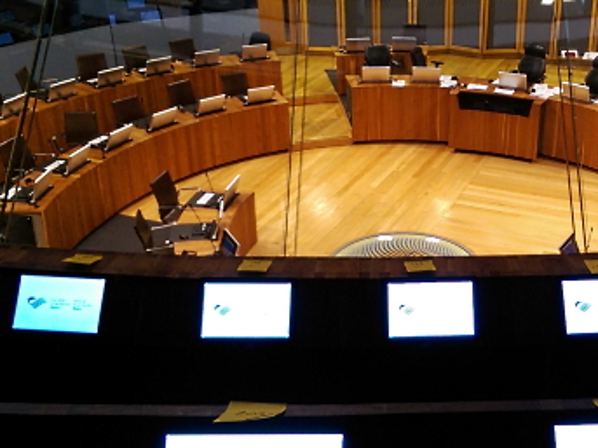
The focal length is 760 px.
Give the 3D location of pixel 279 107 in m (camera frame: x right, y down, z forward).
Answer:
(-0.23, -1.47, 9.77)

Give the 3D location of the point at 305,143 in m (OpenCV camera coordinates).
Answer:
(0.10, -1.05, 10.11)

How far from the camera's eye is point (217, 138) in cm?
936

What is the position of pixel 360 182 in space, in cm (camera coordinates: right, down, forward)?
(71, -48, 877)

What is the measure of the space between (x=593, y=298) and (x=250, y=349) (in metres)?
1.17

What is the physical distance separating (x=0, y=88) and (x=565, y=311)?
10397 millimetres

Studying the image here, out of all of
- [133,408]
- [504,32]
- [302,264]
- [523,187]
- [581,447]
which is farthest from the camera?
[504,32]

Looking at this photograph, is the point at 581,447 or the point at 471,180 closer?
the point at 581,447

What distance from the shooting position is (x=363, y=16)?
46.9ft

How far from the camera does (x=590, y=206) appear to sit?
7886 mm

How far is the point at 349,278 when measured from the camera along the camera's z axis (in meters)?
2.59

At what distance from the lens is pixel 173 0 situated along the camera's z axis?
1325 centimetres

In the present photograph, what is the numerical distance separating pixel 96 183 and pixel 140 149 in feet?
2.64

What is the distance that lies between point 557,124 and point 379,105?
2316mm

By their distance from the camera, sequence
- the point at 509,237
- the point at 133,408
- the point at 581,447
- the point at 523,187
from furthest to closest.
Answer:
the point at 523,187
the point at 509,237
the point at 133,408
the point at 581,447

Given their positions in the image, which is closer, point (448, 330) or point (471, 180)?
point (448, 330)

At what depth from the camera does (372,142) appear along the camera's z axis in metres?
10.2

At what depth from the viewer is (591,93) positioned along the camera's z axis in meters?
9.65

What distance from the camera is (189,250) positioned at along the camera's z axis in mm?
6014

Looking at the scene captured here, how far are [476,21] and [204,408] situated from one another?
13.2 metres

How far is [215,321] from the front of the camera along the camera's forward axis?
8.52 ft

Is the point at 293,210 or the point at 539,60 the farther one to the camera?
the point at 539,60

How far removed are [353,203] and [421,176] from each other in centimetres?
121
